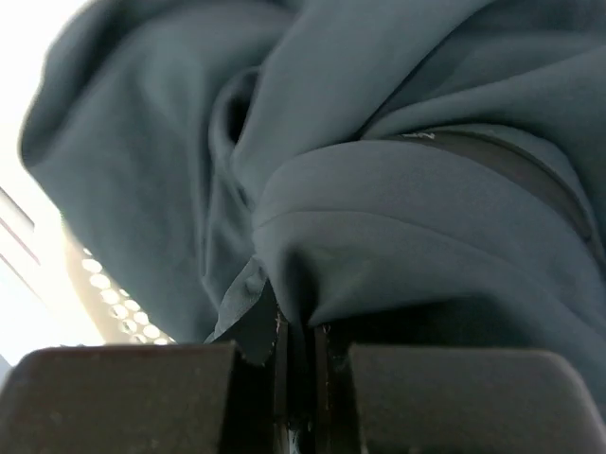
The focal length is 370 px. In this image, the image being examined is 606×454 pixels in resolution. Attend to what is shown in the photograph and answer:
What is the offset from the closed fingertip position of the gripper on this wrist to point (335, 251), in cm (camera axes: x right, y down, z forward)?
(0.8, -1.5, -6.8)

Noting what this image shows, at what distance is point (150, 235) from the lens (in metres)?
0.202

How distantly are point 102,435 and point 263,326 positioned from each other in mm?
59

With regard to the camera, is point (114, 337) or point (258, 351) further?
point (114, 337)

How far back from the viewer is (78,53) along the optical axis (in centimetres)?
16.8

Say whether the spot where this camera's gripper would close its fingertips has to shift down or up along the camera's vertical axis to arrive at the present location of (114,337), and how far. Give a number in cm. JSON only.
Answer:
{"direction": "down", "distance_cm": 5.1}

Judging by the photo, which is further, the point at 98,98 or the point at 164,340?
the point at 164,340

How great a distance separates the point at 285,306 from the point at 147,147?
142 mm

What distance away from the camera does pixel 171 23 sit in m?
0.161

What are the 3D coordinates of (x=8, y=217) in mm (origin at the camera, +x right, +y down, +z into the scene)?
(-273, -13, 335)

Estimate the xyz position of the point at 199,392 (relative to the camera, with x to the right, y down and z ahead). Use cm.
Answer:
(-1.0, 1.6, 3.5)

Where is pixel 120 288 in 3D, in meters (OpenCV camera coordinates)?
(-0.117, 0.036, 0.231)

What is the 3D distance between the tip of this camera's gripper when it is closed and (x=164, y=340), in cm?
13.6

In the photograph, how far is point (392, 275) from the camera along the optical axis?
78 millimetres

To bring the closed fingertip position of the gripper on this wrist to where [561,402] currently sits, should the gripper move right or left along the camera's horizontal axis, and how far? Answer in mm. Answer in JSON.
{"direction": "right", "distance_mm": 23}

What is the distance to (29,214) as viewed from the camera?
0.328 meters

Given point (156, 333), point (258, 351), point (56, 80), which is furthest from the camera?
point (156, 333)

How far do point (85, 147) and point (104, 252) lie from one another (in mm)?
58

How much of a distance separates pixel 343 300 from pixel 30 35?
34.9cm

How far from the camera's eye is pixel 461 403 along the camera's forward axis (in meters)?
0.031

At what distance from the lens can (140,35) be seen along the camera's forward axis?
166 mm

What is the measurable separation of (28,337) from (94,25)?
330 mm

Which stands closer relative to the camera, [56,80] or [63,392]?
[63,392]

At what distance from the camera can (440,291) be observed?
0.076m

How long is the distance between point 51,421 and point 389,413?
2.9 centimetres

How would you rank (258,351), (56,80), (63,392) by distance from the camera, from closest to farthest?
(63,392) < (258,351) < (56,80)

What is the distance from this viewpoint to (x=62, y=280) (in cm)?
24.0
